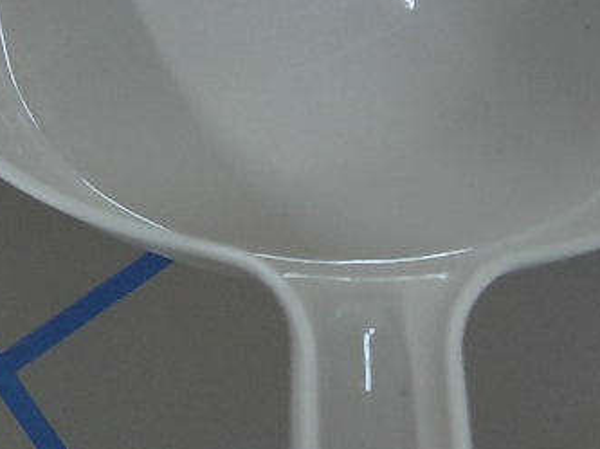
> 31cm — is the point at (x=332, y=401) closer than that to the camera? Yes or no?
yes
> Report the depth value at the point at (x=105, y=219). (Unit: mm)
164mm
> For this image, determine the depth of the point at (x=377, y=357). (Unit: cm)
15.4cm
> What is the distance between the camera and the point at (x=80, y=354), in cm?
36.6cm
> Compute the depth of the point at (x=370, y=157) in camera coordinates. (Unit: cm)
21.7cm
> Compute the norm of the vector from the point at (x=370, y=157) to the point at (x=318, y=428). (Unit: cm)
8.8cm
